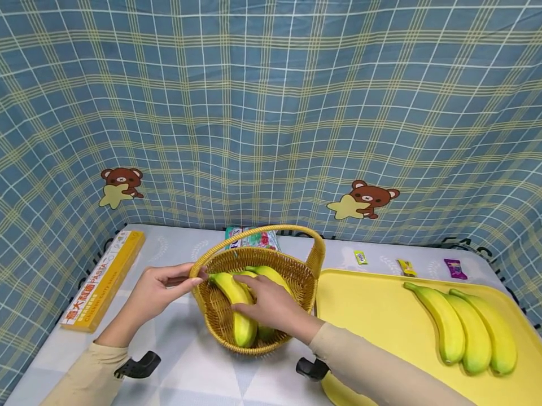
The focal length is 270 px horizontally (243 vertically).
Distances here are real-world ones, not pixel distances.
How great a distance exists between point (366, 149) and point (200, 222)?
479 mm

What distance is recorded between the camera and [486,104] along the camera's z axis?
48.8 centimetres

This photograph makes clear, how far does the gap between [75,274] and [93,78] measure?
48.8 cm

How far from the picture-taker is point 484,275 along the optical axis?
2.381 ft

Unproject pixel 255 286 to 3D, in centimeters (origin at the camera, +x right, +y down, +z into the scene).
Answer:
(-3.0, 17.0, 48.8)

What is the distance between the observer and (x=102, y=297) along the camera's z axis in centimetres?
54.8

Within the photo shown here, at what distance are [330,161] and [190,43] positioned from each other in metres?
0.38

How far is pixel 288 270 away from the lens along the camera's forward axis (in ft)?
2.16

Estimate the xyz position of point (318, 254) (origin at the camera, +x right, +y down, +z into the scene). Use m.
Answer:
(0.091, 0.112, 0.534)

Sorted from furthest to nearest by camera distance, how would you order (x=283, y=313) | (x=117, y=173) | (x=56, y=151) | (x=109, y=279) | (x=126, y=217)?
(x=126, y=217) → (x=117, y=173) → (x=109, y=279) → (x=56, y=151) → (x=283, y=313)

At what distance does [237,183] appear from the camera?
24.63 inches

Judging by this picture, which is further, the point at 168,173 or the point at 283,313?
the point at 168,173

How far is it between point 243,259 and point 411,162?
434 millimetres

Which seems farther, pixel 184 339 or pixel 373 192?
pixel 373 192

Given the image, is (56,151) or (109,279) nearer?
(56,151)

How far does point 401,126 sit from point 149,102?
49.1 cm

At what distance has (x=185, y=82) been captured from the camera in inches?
18.63

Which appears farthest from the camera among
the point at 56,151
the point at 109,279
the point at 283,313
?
the point at 109,279

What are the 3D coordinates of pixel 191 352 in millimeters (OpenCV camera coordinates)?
(-159, 333, 518)

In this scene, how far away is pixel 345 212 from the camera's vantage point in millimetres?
713

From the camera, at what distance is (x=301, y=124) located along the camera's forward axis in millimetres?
518

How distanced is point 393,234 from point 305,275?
293 mm

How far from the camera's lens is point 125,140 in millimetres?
580
